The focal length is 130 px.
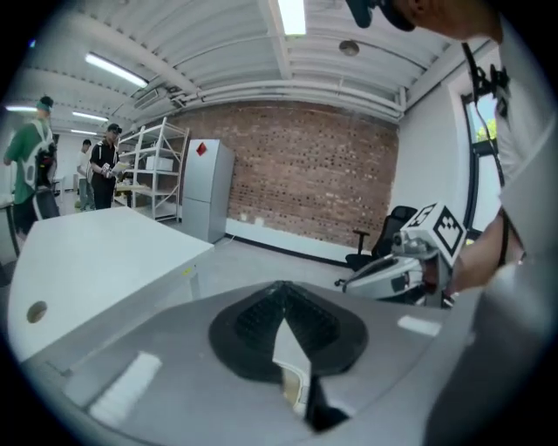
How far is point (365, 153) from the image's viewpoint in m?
1.609

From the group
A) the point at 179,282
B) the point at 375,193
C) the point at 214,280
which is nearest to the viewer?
the point at 179,282

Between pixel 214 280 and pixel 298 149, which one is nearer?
pixel 214 280

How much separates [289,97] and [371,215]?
2.195 metres

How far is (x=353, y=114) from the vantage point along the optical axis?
152.1cm

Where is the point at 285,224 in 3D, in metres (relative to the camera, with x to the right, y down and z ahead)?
(0.095, 0.078, 2.023)

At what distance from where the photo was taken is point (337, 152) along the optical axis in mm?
1689

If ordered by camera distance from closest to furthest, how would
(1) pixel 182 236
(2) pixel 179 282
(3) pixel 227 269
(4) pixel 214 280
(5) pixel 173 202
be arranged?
(2) pixel 179 282 → (1) pixel 182 236 → (4) pixel 214 280 → (3) pixel 227 269 → (5) pixel 173 202

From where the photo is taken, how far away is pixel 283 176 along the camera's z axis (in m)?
1.898

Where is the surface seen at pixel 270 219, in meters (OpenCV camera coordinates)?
(-0.137, -0.004, 2.051)

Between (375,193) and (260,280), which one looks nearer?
(260,280)

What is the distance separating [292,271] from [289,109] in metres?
2.389

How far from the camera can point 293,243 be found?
6.700ft

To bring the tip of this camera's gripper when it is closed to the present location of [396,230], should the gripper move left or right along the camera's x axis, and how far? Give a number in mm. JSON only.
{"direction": "right", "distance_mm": 1288}

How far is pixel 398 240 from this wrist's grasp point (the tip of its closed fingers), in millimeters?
210

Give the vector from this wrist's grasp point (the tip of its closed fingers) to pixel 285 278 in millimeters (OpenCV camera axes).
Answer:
(64, 643, 1352)

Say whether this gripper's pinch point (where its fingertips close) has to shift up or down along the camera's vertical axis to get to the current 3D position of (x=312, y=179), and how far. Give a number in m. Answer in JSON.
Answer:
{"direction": "up", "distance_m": 0.629}

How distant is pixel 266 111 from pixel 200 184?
1523 millimetres

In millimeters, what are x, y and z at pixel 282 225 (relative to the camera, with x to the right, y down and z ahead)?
(54, 92, 2031)

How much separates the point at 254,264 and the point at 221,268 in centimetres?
41.9

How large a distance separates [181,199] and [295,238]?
91.40 inches

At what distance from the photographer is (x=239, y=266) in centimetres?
151.5

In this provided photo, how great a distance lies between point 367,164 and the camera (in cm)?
163.4

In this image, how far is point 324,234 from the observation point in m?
1.933

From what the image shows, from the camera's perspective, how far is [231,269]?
141.7 centimetres

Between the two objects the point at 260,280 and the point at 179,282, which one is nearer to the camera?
the point at 179,282

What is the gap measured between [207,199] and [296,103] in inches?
77.92
